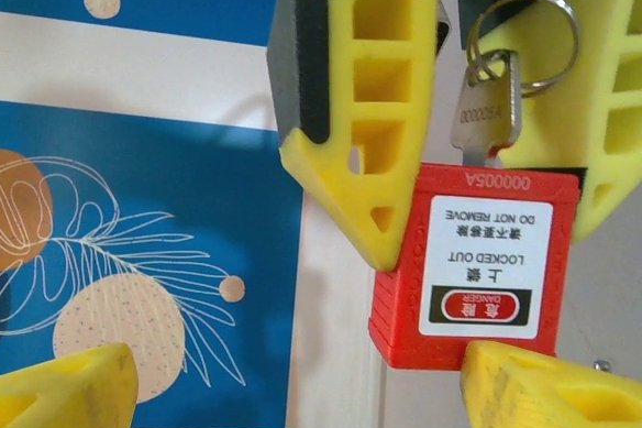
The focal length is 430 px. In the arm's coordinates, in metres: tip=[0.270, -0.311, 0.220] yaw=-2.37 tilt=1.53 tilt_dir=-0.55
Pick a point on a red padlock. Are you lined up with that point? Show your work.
Red padlock: pixel (471, 271)
Where the gripper would land if lowered vertically: (396, 373)
Error right in the picture ≈ 0.022 m
Error up in the picture ≈ 0.012 m
Picture right, in the arm's axes = (cos(yaw), sin(yaw)) = (cos(-2.37), sin(-2.37)) = (-0.717, -0.697)
Picture up, in the arm's axes = (-sin(yaw), cos(yaw)) = (0.697, -0.717)
Move = error right × picture right + error up × picture up = 0.022 × (-0.717, -0.697) + 0.012 × (0.697, -0.717) = (-0.007, -0.024) m
Goal = tip + move = (0.270, -0.311) + (-0.007, -0.024) = (0.263, -0.335) m
Distance to move = √((-0.007)² + (-0.024)²) = 0.025 m
Lined up (within 0.02 m)? 0.025 ≥ 0.02, so no
